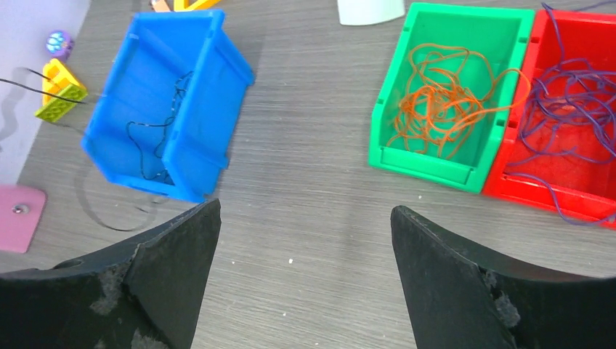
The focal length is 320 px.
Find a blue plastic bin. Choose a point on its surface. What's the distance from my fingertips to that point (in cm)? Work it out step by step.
Where the fingertips would meet: pixel (303, 211), depth ≈ 14.9 cm
Blue plastic bin: pixel (176, 43), depth ≈ 47.2 cm
Forward = object depth - fingertip depth = 47.2 - 14.9 = 32.3 cm
Right of the fingertips ≈ -19.9 cm
Down from the fingertips ≈ -21.6 cm
Straight-line distance = sqrt(forward^2 + right^2 + down^2) = sqrt(32.3^2 + (-19.9)^2 + (-21.6)^2) = 43.7 cm
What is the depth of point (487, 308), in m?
0.070
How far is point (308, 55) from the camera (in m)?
0.468
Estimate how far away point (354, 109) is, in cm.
42.0
